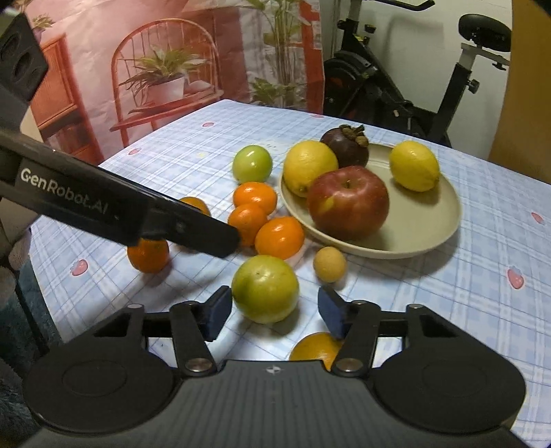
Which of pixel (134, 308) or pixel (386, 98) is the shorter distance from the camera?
pixel (134, 308)
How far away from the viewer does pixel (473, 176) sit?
11.5 in
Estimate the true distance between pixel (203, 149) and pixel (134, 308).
14.1 in
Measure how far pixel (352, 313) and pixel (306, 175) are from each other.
6.4 in
